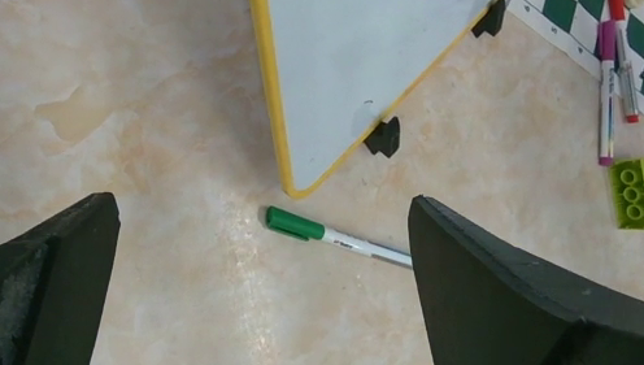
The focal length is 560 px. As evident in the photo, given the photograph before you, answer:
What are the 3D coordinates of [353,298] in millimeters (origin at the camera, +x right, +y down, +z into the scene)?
(21, 80, 402)

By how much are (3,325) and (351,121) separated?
28.9cm

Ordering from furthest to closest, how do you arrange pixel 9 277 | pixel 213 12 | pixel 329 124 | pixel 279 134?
pixel 213 12 → pixel 329 124 → pixel 279 134 → pixel 9 277

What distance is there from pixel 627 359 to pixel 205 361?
0.312 meters

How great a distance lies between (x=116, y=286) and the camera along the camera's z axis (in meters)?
0.318

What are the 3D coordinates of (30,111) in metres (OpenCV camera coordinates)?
(-0.164, -0.040, 0.297)

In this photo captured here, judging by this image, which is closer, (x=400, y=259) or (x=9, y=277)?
(x=9, y=277)

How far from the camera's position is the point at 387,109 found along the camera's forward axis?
39.5 centimetres

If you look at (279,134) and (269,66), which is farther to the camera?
(279,134)

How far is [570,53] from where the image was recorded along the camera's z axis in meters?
0.536

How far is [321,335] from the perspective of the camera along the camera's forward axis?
0.387 m

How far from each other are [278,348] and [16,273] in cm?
29.7

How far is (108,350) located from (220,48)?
19.6 centimetres

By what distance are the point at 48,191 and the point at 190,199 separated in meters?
0.083

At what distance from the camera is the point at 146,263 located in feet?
1.076

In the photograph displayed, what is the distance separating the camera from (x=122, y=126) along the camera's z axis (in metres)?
0.324

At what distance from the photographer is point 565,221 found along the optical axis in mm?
518

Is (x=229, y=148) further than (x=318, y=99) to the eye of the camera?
Yes

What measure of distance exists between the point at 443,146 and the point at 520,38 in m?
0.137

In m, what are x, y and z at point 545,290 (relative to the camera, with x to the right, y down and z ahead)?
(0.035, 0.017, 0.095)

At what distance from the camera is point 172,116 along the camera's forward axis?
0.340 m

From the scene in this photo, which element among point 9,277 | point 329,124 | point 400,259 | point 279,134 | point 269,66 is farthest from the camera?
point 400,259

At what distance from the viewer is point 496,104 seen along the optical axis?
1.590 ft
